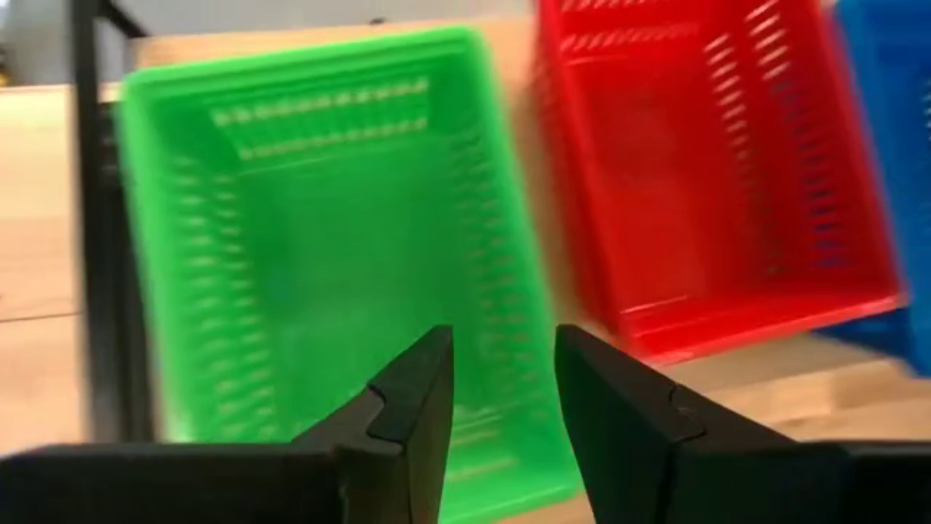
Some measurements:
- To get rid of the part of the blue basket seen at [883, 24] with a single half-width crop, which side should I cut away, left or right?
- right
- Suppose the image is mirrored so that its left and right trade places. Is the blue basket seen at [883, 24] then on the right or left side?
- left
